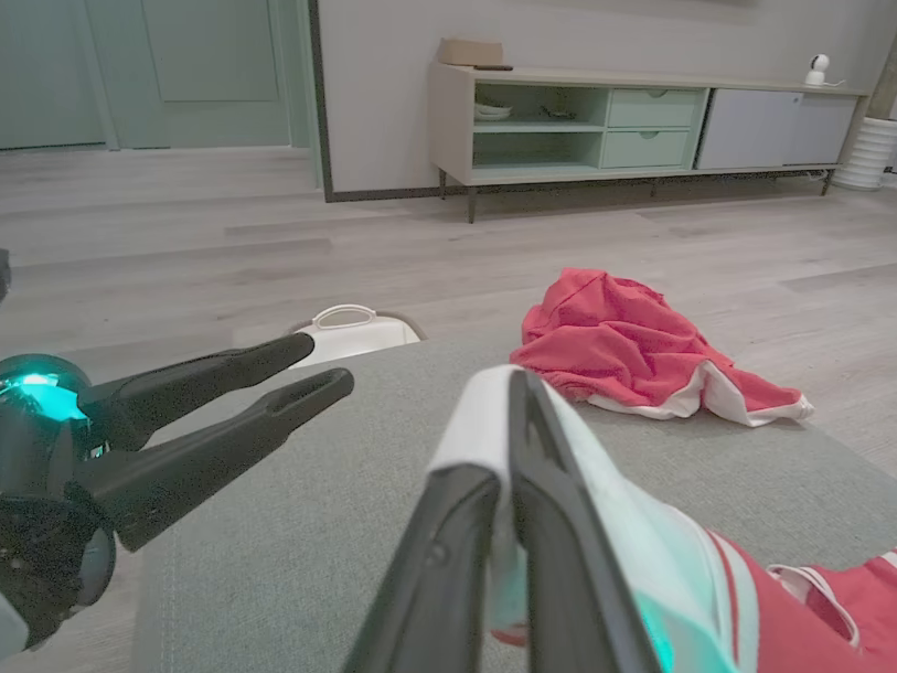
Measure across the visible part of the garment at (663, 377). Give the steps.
Actual size ~ 9.0 cm
Edge pixels: (651, 418), (682, 315)
Size in the image = sqrt((682 - 651)**2 + (418 - 315)**2) = 108 px
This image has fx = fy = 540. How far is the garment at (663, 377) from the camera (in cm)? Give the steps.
Distance from the camera = focal length * actual size / size in the image = 540 * 9.0 / 108 = 45.0 cm
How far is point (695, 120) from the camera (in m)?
2.14
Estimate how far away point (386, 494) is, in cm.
34.9
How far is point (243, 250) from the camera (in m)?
1.66
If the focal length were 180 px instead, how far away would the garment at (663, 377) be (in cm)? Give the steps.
Distance from the camera = focal length * actual size / size in the image = 180 * 9.0 / 108 = 15.0 cm
